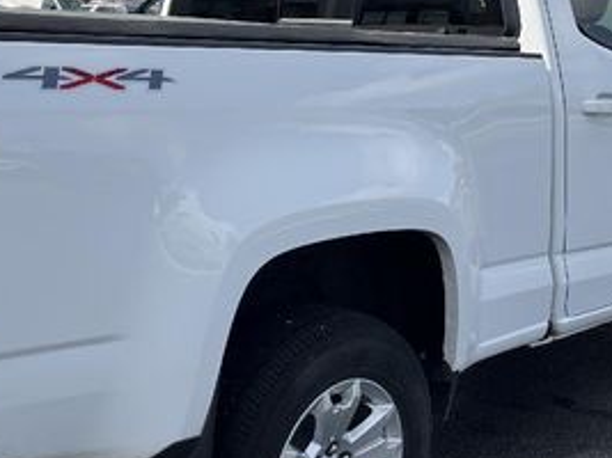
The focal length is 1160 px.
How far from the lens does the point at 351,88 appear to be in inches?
116

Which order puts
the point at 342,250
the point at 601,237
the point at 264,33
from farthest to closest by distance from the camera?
the point at 601,237, the point at 342,250, the point at 264,33

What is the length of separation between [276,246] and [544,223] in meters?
1.30

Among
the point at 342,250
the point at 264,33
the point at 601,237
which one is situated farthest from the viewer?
the point at 601,237

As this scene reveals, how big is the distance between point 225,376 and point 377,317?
719 millimetres

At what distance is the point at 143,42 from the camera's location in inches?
95.8

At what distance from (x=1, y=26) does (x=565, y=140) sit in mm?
2071

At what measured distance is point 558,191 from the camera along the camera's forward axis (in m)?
3.75

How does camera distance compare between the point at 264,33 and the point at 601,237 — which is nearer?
the point at 264,33

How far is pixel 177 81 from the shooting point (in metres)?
2.48

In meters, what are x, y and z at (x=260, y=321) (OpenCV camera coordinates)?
(-0.12, 0.24, 3.03)

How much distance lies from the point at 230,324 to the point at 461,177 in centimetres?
96

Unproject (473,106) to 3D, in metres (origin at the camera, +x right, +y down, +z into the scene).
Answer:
(0.47, -0.35, 3.34)

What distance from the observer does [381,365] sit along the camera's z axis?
3.13m

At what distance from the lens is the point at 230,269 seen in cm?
261

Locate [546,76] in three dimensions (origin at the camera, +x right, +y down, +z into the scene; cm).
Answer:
(74, -47, 365)

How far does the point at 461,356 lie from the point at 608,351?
8.40 ft

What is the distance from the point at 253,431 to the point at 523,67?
146 cm

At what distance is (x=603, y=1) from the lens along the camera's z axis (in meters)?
4.15

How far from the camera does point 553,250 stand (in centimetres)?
382

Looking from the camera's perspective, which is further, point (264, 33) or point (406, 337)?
point (406, 337)

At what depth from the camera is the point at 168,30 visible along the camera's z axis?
250cm
